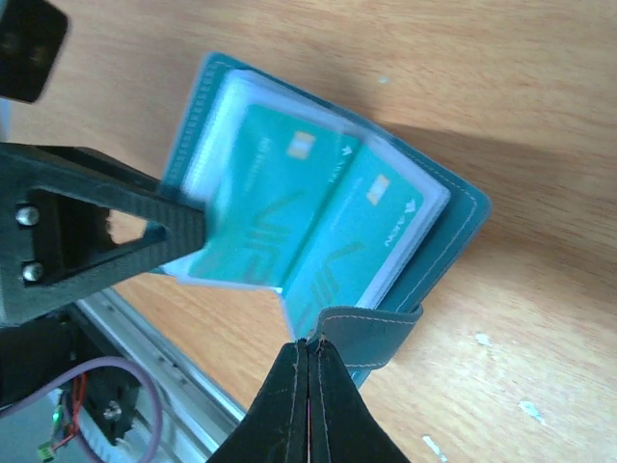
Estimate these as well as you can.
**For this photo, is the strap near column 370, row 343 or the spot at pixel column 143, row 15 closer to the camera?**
the strap near column 370, row 343

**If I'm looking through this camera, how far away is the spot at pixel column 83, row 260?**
7.4 in

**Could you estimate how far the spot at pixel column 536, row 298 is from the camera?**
5.4 in

